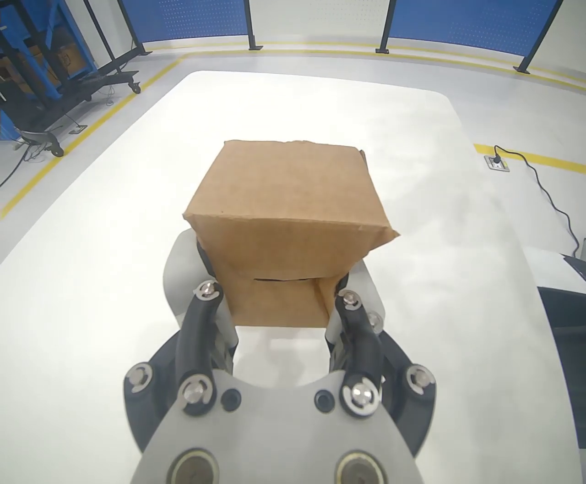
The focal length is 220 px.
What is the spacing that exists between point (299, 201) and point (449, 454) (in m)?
0.209

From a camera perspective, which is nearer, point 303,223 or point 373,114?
point 303,223

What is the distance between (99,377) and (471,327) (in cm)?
32.7

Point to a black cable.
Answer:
(541,185)

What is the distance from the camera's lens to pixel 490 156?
1.218 m

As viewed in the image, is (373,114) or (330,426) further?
(373,114)

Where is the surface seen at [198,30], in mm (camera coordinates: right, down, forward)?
(-944, -2508, 2379)

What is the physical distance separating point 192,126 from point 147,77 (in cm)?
267.7

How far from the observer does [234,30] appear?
2.325 m

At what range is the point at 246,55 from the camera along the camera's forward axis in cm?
228.4

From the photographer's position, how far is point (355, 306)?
0.289 ft

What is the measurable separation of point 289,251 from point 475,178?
359 mm

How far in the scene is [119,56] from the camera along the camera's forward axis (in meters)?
2.434

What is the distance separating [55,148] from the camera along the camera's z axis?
139.8 cm

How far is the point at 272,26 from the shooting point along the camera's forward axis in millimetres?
2222

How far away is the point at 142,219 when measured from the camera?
26.3 cm

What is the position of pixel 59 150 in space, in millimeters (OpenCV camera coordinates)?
(-1553, -674, 1426)

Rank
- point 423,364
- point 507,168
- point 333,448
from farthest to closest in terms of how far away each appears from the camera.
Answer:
point 507,168 → point 423,364 → point 333,448
